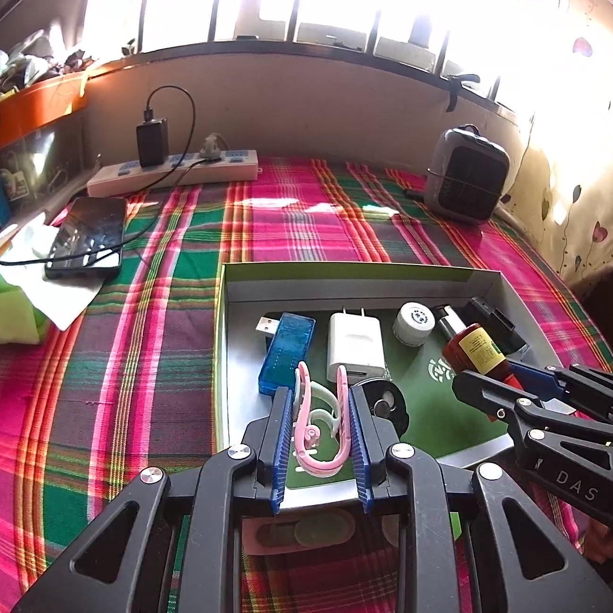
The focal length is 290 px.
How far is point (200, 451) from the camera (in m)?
0.133
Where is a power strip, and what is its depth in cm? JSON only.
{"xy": [176, 172], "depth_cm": 31.6}
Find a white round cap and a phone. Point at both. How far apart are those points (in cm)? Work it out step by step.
White round cap: at (413, 322), depth ≈ 18.9 cm
Phone: at (89, 236), depth ≈ 20.6 cm
Offset in the image plane ≈ 29.3 cm
Depth offset = 20.6 - 18.9 = 1.7 cm
Straight-line distance = √(offset in the image plane² + depth offset²) = √(29.3² + 1.7²) = 29.3 cm
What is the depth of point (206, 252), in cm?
23.8
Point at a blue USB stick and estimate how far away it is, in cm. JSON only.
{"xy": [287, 359], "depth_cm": 15.9}
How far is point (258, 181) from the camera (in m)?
0.355
